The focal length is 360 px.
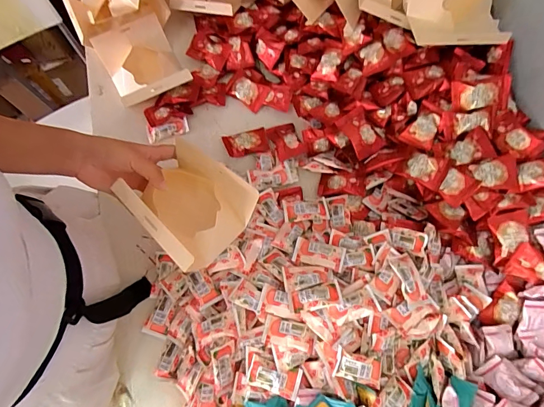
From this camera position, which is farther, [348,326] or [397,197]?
[397,197]

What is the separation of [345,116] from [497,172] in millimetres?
243

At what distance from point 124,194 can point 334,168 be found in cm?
34.9

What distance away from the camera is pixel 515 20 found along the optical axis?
0.574m

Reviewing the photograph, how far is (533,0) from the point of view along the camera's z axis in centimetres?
54.2

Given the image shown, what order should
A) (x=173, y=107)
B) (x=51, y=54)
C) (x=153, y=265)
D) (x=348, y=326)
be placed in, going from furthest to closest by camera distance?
(x=51, y=54) → (x=173, y=107) → (x=153, y=265) → (x=348, y=326)

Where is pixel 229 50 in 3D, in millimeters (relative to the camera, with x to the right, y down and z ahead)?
(-79, -282, 655)

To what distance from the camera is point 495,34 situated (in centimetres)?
49.9

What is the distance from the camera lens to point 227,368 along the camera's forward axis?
0.502m

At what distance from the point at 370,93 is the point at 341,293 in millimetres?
344

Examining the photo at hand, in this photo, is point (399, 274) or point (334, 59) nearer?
point (399, 274)

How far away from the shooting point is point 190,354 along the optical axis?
1.699ft

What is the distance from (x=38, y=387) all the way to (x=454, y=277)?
55.8 centimetres

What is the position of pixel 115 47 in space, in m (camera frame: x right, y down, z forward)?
(-0.285, -0.283, 0.645)

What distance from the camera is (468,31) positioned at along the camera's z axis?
0.513 m

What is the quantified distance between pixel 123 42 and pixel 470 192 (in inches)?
25.21

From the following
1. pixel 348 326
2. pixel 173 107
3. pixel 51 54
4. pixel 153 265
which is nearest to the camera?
pixel 348 326

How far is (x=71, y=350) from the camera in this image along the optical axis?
15.92 inches

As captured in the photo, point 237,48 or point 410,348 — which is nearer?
point 410,348

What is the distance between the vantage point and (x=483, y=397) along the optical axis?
1.526 feet

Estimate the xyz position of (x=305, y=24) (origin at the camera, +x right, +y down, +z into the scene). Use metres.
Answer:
(0.061, -0.322, 0.638)

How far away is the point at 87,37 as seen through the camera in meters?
0.623
